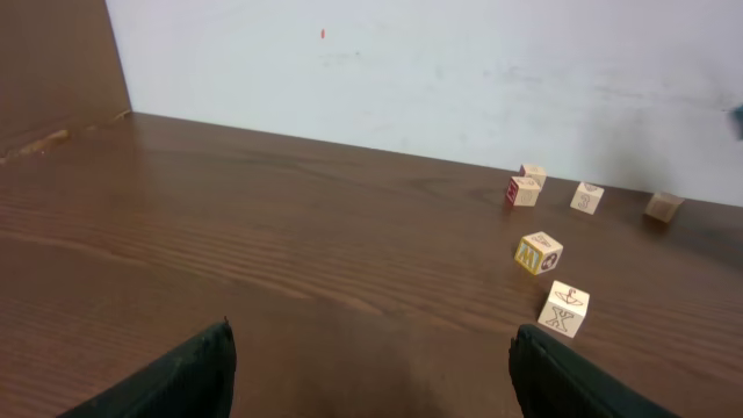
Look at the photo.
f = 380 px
distance from fingertips to the red-sided block at [521, 191]?
Answer: 0.439 m
Q: lateral offset of the yellow-faced block at [538, 252] from the end effector's fingertips.
Answer: 0.163 m to the right
Forward gap along the tool axis between gripper tips and the yellow-faced block at [538, 252]?
Answer: 0.247 m
